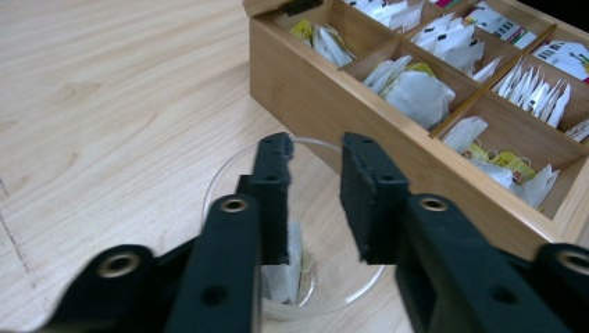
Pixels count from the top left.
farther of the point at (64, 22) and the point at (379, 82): point at (64, 22)
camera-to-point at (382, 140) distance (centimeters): 18.2
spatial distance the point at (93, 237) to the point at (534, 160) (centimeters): 28.8
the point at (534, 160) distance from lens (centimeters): 19.7
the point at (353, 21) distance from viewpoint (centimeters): 24.6
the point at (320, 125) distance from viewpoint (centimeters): 22.0
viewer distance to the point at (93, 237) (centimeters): 18.7
